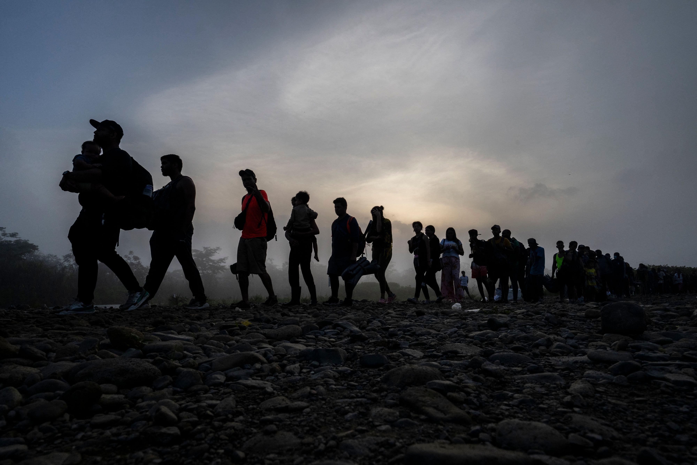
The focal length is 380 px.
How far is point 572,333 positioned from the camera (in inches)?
163

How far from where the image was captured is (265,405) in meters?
2.11

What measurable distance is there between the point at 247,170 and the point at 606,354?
5.43 metres

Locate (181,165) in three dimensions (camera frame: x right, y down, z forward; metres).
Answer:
(-2.82, -1.14, 6.36)

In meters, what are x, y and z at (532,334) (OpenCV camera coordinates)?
(1.92, 1.06, 3.93)

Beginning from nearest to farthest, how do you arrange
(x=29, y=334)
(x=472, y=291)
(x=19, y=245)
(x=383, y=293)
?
(x=29, y=334), (x=383, y=293), (x=19, y=245), (x=472, y=291)

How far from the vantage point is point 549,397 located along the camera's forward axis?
222 cm

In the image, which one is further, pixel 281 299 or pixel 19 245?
pixel 19 245

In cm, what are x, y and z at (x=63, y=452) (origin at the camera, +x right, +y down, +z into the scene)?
(-124, 95, 164)

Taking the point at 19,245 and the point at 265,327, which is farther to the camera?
the point at 19,245

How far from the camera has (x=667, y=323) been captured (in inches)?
191

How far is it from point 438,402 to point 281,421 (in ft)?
2.75

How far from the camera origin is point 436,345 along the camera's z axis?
11.8 ft

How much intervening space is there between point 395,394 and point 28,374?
2.36 m

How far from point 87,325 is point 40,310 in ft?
10.7

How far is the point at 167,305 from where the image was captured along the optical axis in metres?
12.0

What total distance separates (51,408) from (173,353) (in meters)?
0.99

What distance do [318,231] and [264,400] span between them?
5.04 meters

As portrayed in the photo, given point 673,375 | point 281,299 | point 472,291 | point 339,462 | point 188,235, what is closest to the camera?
point 339,462

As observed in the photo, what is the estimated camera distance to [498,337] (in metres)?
3.86

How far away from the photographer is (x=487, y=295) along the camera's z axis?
1210 centimetres

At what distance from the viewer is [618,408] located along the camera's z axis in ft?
6.70

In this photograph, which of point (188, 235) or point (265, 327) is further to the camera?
point (188, 235)
